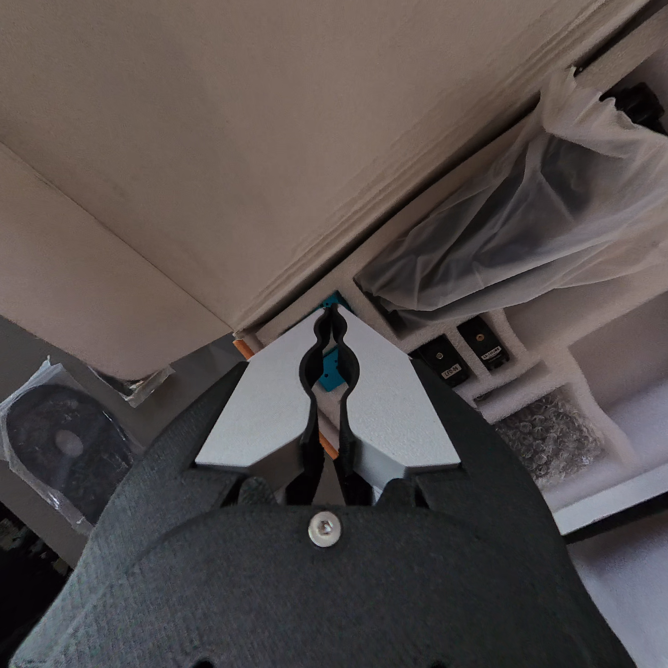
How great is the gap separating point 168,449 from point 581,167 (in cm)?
21.7

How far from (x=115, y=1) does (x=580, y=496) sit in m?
0.417

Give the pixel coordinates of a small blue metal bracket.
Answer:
(330,372)

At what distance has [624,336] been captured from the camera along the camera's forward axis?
0.259 m

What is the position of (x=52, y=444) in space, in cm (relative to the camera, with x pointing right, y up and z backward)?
(-35.4, -13.9, -35.2)

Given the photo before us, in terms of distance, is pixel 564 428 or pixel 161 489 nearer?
pixel 161 489

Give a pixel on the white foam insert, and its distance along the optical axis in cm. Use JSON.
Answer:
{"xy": [370, 311], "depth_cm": 20.8}

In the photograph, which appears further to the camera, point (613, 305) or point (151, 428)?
point (151, 428)

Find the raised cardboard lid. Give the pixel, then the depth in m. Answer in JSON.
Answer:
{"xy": [253, 144], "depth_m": 0.150}

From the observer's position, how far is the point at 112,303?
0.138 meters

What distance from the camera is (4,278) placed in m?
0.106

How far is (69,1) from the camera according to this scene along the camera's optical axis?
0.115m

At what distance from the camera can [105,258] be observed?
14.8cm

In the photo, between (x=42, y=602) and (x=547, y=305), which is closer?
(x=547, y=305)

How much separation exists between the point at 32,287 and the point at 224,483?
0.397 feet

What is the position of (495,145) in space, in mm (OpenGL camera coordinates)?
(100, 116, -173)

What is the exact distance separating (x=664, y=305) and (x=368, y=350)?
1.044 feet

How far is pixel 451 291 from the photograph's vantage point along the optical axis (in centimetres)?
18.2

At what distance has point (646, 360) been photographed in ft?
0.858

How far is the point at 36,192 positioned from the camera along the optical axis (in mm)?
136
